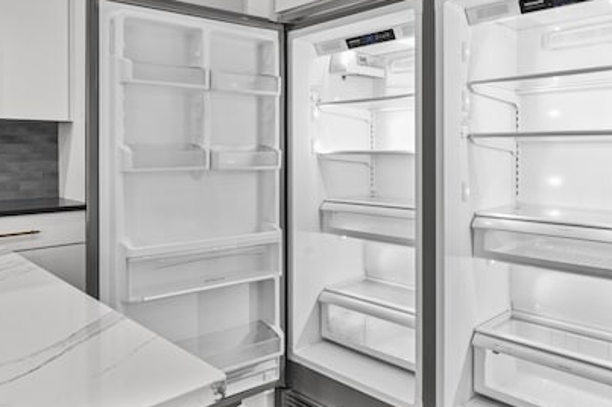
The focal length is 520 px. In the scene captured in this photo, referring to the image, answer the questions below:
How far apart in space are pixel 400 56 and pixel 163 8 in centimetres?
103

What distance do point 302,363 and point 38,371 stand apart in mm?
1650

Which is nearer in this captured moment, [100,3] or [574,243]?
[574,243]

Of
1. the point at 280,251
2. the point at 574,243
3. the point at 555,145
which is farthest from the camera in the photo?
the point at 280,251

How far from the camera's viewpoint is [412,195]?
236 cm

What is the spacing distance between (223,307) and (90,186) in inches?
30.5

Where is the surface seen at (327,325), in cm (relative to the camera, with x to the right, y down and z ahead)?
(11, 56, 245)

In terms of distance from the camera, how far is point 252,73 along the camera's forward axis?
7.21ft

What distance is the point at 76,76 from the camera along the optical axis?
268cm

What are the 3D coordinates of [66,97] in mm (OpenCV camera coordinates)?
(-1205, -543, 2710)

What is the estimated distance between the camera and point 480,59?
5.63ft

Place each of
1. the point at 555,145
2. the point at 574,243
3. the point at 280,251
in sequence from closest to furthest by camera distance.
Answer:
the point at 574,243 < the point at 555,145 < the point at 280,251

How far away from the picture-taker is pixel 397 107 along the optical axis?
226cm

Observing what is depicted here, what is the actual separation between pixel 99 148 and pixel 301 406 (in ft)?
4.43

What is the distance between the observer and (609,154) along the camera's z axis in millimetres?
1678

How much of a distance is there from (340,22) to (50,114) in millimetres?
1585

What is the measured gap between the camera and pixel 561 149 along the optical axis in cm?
180

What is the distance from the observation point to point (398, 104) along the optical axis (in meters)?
2.23

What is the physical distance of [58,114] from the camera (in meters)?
2.71

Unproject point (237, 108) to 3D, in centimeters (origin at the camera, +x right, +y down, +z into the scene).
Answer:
(-28, -40, 217)

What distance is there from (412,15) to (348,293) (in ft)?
3.96

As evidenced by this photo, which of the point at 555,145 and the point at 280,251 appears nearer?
the point at 555,145

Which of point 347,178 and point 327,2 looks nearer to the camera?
point 327,2
